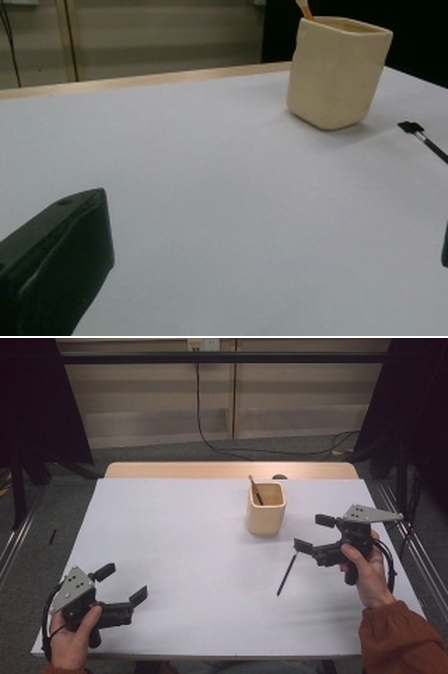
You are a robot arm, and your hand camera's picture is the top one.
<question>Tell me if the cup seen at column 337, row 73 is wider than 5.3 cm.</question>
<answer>yes</answer>
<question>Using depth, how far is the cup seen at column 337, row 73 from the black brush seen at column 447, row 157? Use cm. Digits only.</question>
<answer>15</answer>
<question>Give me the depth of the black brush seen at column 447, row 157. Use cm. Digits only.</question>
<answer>38</answer>
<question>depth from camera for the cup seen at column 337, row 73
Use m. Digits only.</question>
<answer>0.36</answer>
